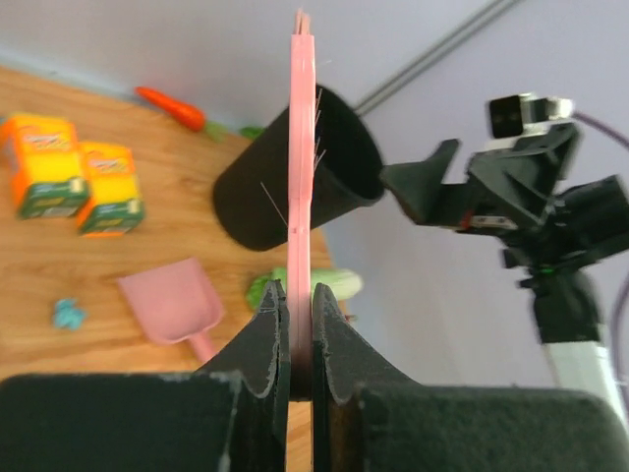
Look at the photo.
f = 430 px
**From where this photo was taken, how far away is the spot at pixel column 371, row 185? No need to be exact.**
Looks like 804 mm.

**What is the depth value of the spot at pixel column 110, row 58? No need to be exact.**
Maybe 711 mm.

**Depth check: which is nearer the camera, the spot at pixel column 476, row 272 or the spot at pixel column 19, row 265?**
The spot at pixel column 19, row 265 is the nearer one.

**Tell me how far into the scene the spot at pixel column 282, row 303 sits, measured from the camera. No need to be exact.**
The camera is 117 mm from the spot at pixel column 282, row 303.

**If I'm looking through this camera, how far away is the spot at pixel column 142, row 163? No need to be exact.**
That's 741 mm.

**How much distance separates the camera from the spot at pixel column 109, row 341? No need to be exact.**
It's 572 mm away.

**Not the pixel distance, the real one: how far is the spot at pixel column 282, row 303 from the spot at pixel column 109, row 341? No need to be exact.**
I'd say 545 mm.

